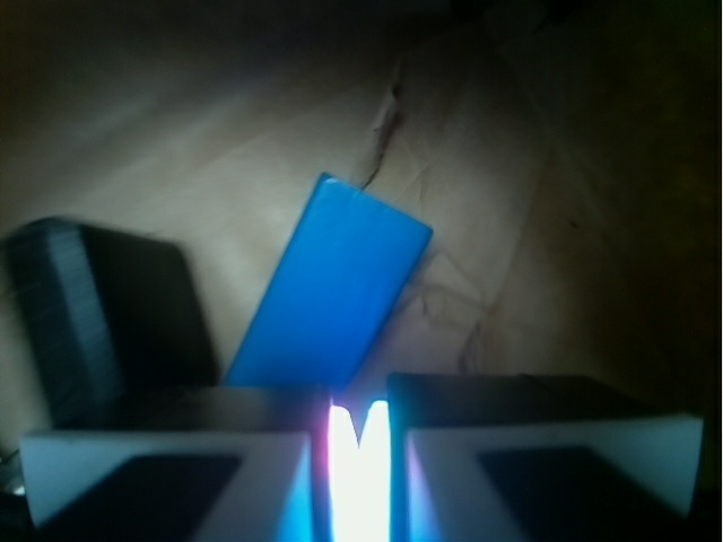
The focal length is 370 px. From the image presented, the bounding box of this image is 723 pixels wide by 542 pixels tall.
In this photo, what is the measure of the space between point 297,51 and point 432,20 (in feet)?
0.126

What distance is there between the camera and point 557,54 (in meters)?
0.098

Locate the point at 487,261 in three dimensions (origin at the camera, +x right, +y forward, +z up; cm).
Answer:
(4.1, 10.6, 0.4)

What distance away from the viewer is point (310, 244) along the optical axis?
89 mm

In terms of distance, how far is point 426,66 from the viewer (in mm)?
102

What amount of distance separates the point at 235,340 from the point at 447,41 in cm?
10.5

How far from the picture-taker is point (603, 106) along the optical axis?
0.098 meters

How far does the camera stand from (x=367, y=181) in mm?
107

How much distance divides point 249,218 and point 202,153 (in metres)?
0.023

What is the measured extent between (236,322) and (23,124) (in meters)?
0.084

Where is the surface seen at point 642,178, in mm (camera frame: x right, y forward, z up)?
(85, 99, 28)

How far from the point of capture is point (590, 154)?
0.329ft

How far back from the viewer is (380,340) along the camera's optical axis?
0.350ft

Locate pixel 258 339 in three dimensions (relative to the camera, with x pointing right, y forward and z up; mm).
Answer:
(-21, 92, -16)

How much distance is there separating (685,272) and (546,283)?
4.1cm

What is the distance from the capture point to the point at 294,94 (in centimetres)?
10.5

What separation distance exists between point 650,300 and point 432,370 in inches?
2.63

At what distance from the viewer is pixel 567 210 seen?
103 mm
